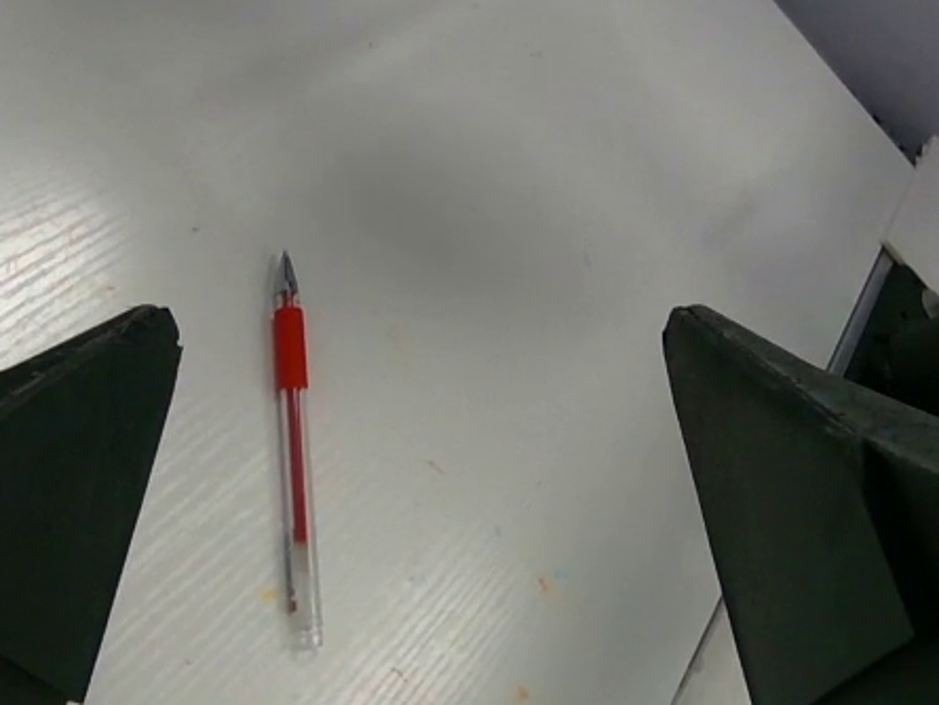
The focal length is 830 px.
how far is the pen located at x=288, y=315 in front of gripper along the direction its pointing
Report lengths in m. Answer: about 0.082 metres
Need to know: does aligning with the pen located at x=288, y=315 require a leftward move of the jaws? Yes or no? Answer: yes
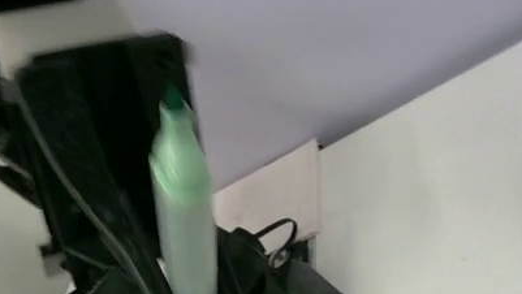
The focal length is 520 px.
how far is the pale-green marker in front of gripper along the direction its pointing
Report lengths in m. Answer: about 0.019 metres
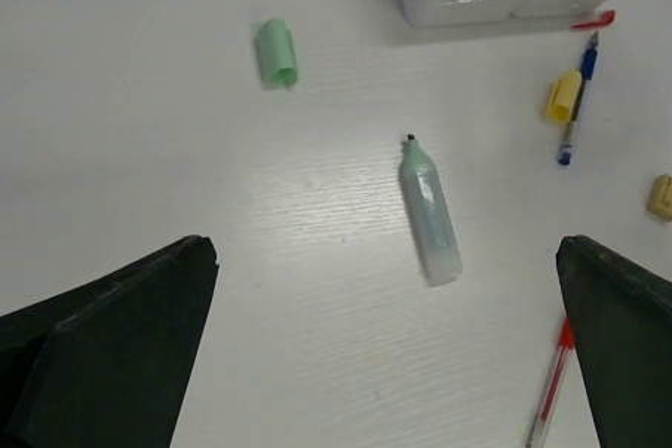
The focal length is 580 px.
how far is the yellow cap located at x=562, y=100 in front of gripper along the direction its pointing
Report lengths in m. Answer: about 0.251 metres
